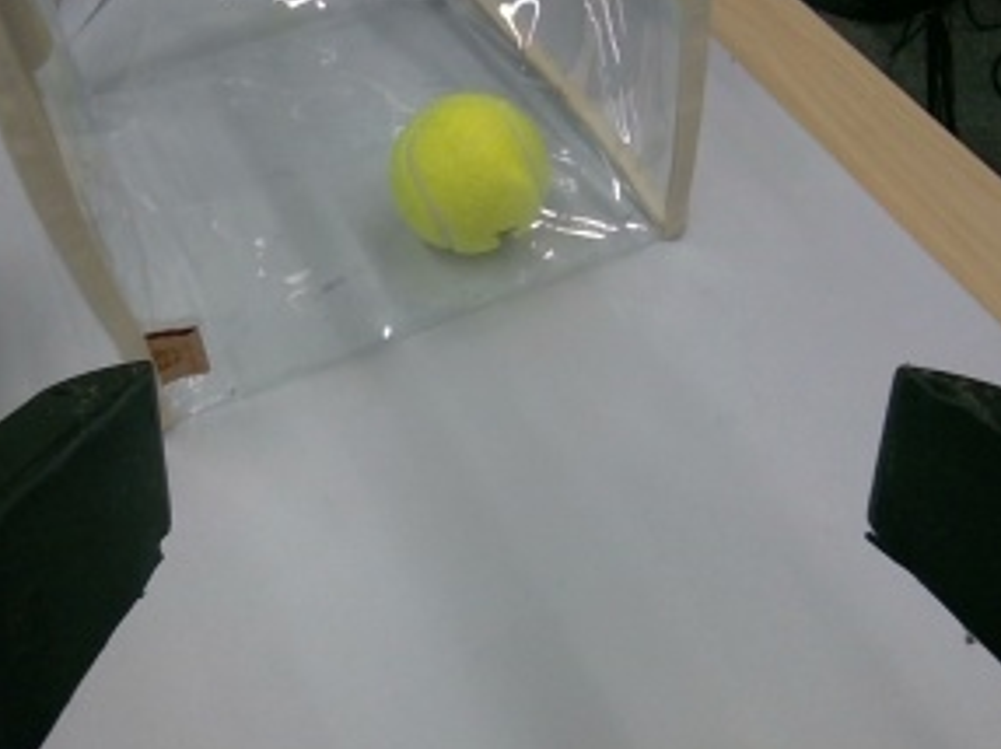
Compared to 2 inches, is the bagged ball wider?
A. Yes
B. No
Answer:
A
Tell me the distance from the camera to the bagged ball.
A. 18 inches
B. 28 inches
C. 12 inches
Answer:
C
